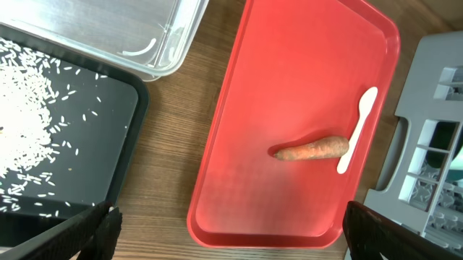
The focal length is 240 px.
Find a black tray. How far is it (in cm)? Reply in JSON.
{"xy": [100, 168], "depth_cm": 26.1}
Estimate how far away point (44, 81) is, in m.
0.229
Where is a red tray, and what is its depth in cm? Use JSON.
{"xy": [315, 53], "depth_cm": 35.0}
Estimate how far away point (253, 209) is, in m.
0.352
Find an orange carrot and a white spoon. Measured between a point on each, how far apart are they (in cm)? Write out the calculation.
Orange carrot: pixel (330, 147), depth ≈ 35.5 cm
White spoon: pixel (369, 97), depth ≈ 39.6 cm
Offset in the image plane ≈ 11.8 cm
Depth offset = 39.6 − 35.5 = 4.1 cm
Straight-line distance = √(offset in the image plane² + depth offset²) = √(11.8² + 4.1²) = 12.5 cm
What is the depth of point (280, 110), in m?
0.343
